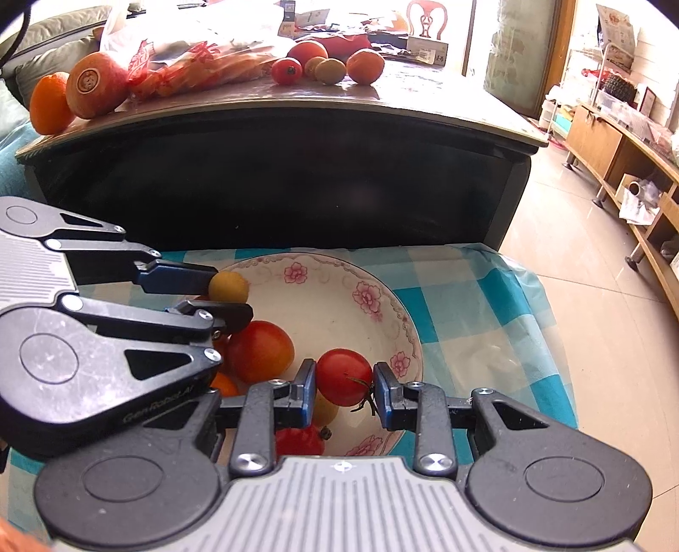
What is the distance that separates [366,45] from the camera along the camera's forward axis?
0.345m

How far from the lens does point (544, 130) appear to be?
1.628 meters

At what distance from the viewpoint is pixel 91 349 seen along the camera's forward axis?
6.8cm

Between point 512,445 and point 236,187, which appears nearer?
point 512,445

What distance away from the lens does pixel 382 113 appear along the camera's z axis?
0.194 metres

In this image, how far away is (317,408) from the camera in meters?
0.167

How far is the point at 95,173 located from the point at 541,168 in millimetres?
1581

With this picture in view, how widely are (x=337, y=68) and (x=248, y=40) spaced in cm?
12.2

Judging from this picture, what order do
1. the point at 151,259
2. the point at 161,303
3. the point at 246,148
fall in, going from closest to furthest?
the point at 151,259, the point at 246,148, the point at 161,303

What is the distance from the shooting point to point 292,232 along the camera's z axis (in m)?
0.282

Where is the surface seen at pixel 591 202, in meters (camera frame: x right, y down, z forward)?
(1.071, -0.399, 1.008)

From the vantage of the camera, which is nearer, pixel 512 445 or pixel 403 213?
pixel 512 445

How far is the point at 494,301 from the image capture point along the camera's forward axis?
0.793 feet

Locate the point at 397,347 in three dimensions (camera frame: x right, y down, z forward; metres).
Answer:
(0.035, 0.033, 0.198)

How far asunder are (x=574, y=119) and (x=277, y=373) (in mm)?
1707

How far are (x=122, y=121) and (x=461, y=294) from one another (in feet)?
1.114

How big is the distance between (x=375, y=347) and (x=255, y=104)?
0.194 meters

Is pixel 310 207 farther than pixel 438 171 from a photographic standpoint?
Yes

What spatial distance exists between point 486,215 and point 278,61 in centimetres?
23.1

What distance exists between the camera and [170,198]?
25.5 cm

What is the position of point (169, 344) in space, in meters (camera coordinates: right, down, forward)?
(-0.057, 0.016, 0.092)

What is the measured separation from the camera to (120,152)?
0.728 ft

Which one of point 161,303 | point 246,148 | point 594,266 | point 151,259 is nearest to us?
point 151,259
